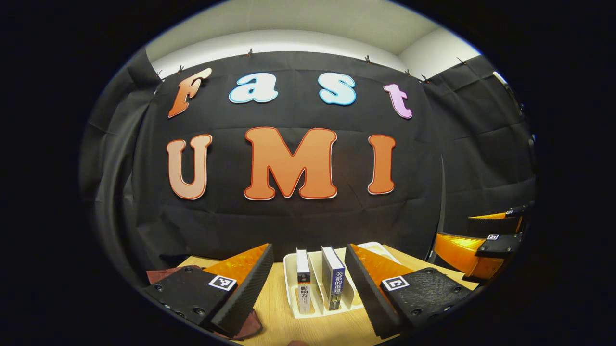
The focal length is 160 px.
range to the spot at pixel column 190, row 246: 22.2 inches
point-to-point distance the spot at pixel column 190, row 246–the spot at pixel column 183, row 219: 7.3 inches
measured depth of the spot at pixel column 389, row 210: 27.8 inches
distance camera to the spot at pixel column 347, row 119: 25.4 inches
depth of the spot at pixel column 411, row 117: 28.1 inches
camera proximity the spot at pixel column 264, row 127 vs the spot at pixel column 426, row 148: The spot at pixel column 264, row 127
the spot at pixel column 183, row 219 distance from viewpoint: 22.1 inches
